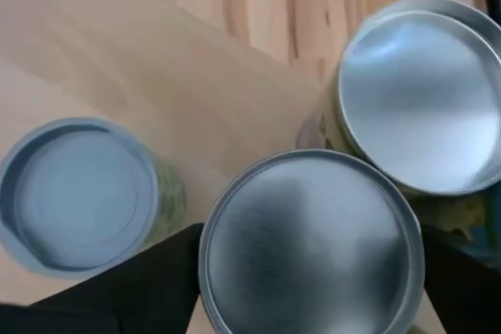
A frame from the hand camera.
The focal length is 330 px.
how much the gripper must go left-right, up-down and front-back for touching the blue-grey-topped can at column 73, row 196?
I'd say 98 mm left, 1 mm up and 30 mm forward.
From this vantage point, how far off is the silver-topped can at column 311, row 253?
Somewhere near 93 mm.
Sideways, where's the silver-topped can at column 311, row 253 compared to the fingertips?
About 2 mm left.
